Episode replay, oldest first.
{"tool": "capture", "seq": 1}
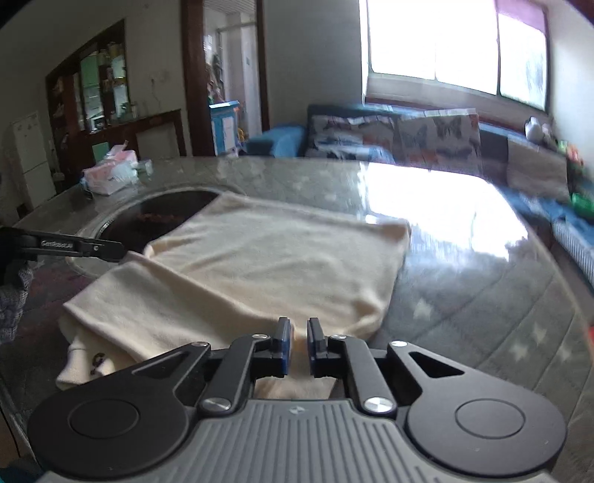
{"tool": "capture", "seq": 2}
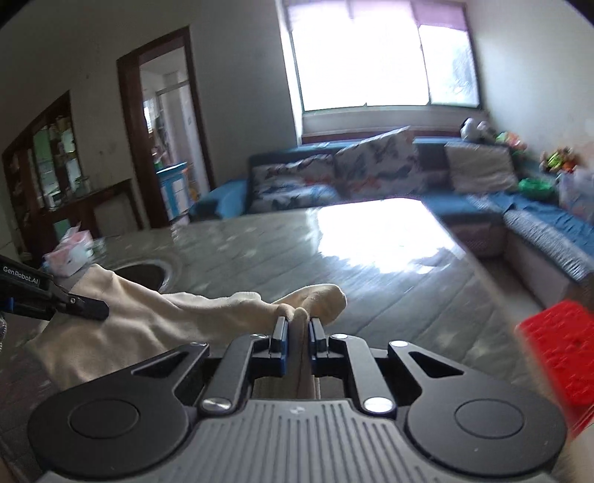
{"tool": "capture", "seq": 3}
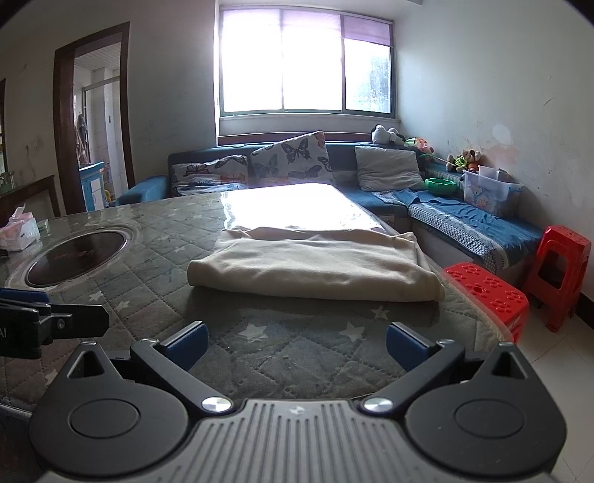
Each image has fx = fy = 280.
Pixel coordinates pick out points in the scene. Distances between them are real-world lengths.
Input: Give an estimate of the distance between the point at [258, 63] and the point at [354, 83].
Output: about 1121 mm
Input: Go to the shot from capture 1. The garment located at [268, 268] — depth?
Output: about 261 mm
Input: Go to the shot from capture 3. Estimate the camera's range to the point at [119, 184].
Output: about 3833 mm
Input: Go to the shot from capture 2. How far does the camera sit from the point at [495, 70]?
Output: about 1712 mm
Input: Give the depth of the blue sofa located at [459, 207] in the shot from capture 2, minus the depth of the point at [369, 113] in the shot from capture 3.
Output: -1373 mm
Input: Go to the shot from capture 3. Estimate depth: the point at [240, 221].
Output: about 507 mm
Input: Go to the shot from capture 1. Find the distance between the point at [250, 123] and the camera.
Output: about 4190 mm
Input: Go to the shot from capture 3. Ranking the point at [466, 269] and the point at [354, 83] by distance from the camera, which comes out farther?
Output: the point at [354, 83]
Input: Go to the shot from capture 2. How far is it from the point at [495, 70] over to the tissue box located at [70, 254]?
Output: about 3367 mm
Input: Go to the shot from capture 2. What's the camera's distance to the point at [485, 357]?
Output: about 201 mm
